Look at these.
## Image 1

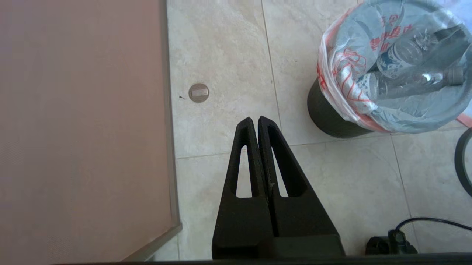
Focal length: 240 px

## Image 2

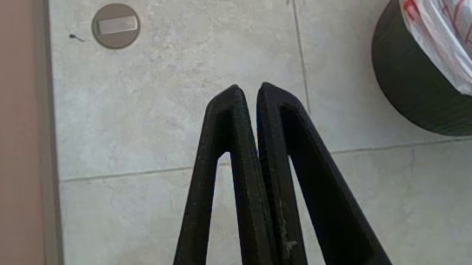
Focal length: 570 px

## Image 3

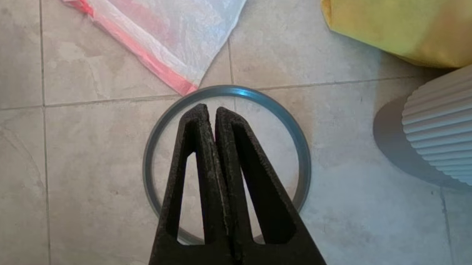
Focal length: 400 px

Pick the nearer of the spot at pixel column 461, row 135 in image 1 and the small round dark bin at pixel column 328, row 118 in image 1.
the small round dark bin at pixel column 328, row 118 in image 1

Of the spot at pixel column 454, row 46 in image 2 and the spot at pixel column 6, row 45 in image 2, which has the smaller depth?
the spot at pixel column 454, row 46 in image 2

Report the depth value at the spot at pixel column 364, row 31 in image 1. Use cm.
approx. 42.1 centimeters

